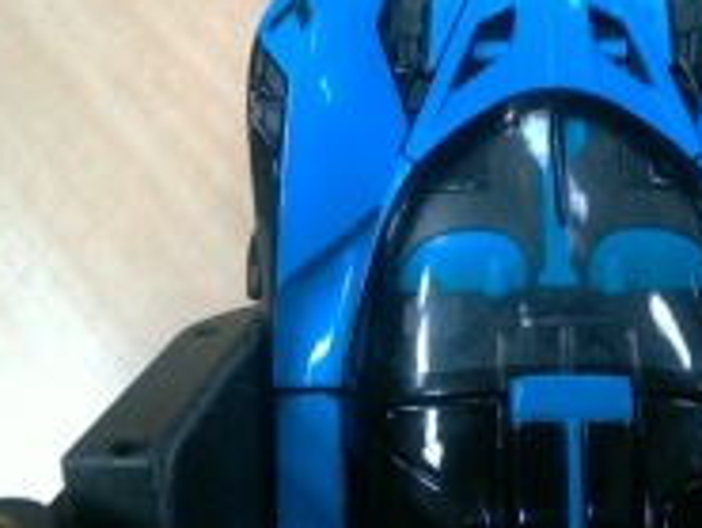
Question: The spot at [111, 343] closer than the spot at [351, 317]?
Answer: Nope

Question: Work out how far the spot at [650, 55] is from the spot at [111, 343]. Measure in inches.
Answer: Roughly 4 in

Question: Checking: how far is the spot at [533, 381] from my camera right now, in inches?
Answer: Roughly 3 in

Question: In this photo, does the spot at [354, 24] lie less than 5 in from the point the shot was taken from?
Answer: Yep

Question: Tell me how far into the scene the spot at [563, 336] sits, measured from the camera. Measure in inches.
Answer: Roughly 3 in

